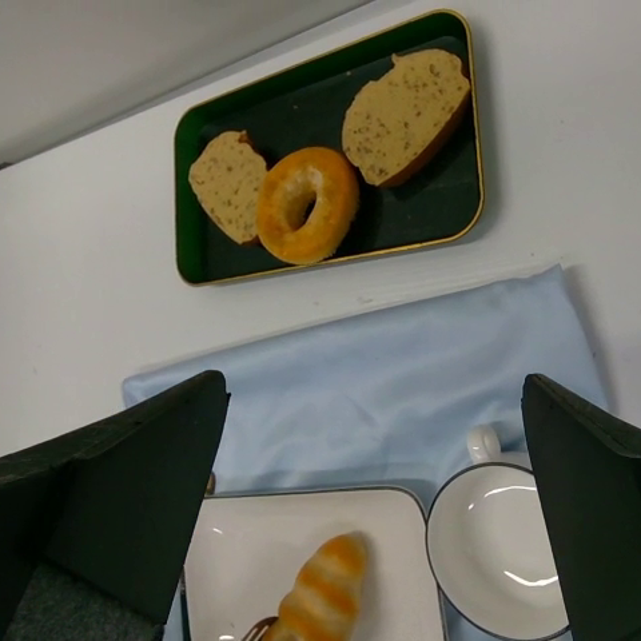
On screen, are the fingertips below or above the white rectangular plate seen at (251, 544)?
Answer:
Above
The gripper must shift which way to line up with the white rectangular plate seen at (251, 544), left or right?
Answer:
Left
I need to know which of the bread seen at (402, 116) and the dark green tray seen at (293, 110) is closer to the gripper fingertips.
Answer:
The bread
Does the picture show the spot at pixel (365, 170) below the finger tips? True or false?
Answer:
False
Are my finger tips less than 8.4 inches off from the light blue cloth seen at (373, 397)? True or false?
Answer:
False
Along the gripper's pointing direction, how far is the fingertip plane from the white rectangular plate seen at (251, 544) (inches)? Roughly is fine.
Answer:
2 inches
